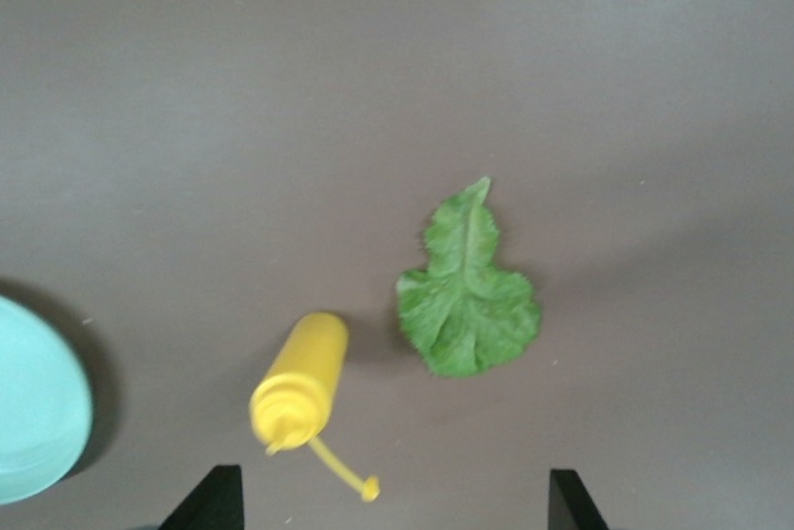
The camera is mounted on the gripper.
Prompt: Relative to the leaf, does the gripper go toward or away from it when sliding slightly left in the camera's view?
Response: Away from

Prompt: If a plan requires the leaf to be right of the gripper in the camera view, is that requirement met?
Response: Yes

Prompt: Of the left or right border of the picture, which does the mint green plate at (46, 399) sit nearer to?
Response: Left

